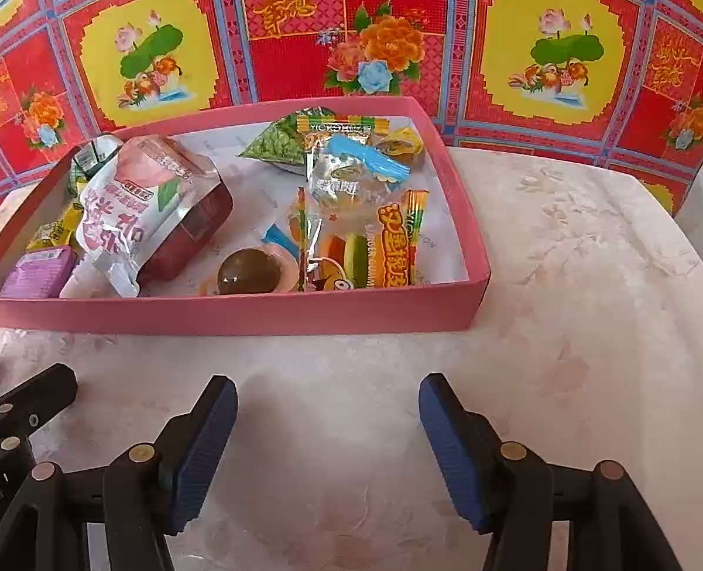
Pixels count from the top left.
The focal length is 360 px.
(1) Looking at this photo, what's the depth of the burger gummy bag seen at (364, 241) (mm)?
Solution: 134 millimeters
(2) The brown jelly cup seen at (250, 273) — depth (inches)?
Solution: 5.7 inches
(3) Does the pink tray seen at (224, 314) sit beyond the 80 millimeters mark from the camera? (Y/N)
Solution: Y
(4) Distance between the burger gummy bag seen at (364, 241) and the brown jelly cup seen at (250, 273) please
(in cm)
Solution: 4.9 centimeters
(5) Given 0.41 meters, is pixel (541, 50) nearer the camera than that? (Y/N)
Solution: Y
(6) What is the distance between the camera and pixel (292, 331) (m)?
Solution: 0.138 meters
